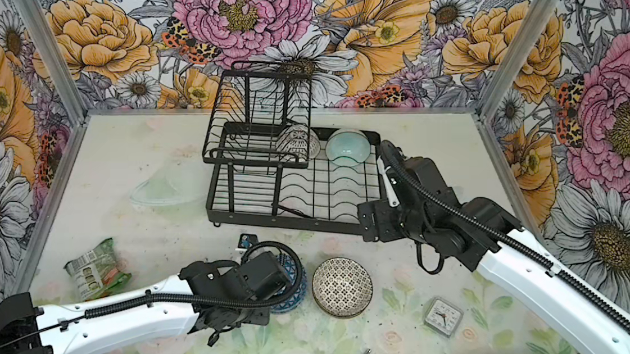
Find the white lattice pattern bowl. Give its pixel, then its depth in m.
(306, 144), 0.833 m
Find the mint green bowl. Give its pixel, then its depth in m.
(339, 149), 1.095 m
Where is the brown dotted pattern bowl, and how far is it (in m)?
(343, 287), 0.876 m
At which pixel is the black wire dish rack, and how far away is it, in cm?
(263, 156), 87.0 cm
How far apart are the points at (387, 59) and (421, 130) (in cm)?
23.4
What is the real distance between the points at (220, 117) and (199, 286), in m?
0.404
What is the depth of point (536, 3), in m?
1.002
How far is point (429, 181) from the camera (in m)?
0.580
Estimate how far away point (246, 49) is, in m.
1.122
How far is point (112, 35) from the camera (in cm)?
108.9
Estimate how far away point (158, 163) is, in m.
1.128
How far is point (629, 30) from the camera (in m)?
0.789
